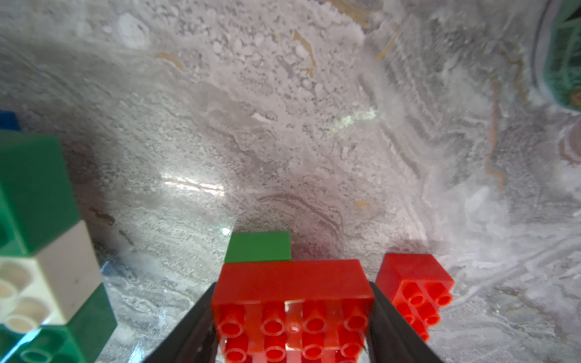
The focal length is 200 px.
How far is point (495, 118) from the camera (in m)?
0.096
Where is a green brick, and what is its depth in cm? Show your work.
Location: (257, 246)
Endpoints: (227, 248), (290, 245)
Size in the image = √((290 − 227)² + (248 − 245)²) = 63 px
True size ≈ 3.2 cm
Depth = focal length × true size / size in the image = 200 × 3.2 / 63 = 10.2 cm
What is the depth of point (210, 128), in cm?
8.9
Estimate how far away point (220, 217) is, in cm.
10.7
